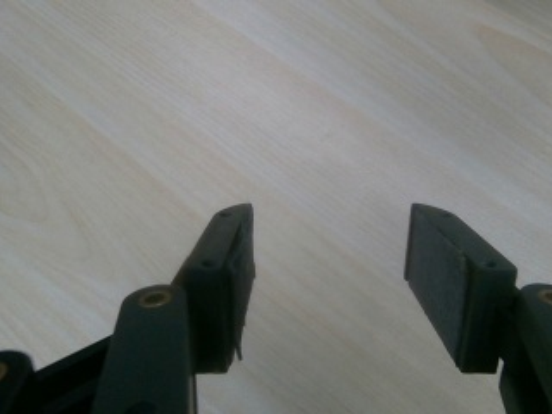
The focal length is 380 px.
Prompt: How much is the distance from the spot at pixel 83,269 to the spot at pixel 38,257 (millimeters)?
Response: The distance separating the spot at pixel 83,269 and the spot at pixel 38,257 is roughly 24 mm.

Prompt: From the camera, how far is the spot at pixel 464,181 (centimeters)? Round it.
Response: The camera is separated from the spot at pixel 464,181 by 15 cm.

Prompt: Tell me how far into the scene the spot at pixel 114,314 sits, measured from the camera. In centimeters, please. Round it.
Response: Relative to the camera, the spot at pixel 114,314 sits at a depth of 17 cm.

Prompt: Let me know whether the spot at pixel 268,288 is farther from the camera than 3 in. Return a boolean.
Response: true

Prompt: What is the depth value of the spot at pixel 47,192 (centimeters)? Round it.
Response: Along the camera's viewing axis, the spot at pixel 47,192 is 19 cm out.

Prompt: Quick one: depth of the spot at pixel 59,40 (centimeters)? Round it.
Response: From the viewpoint of this photo, the spot at pixel 59,40 is 20 cm away.

